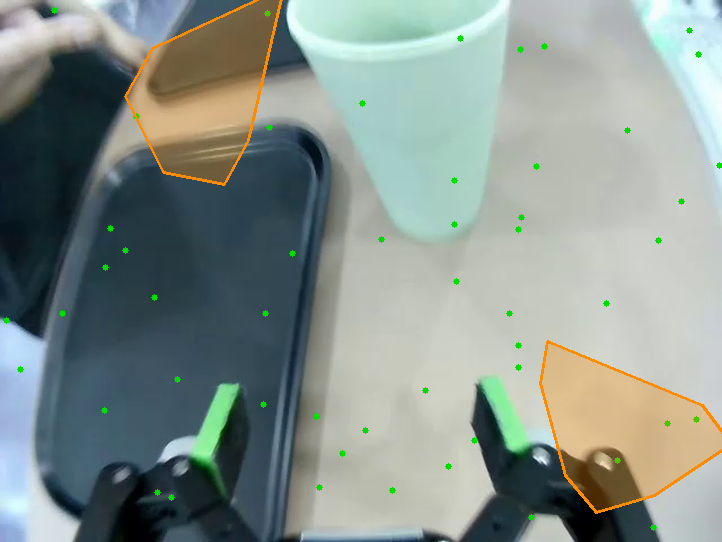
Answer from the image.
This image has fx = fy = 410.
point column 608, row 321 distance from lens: 216 mm
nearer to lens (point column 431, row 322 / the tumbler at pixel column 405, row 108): the tumbler at pixel column 405, row 108
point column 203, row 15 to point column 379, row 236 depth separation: 169 mm
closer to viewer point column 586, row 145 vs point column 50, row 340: point column 586, row 145
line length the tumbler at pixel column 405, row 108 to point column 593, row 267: 166 mm
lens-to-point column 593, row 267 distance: 229 mm
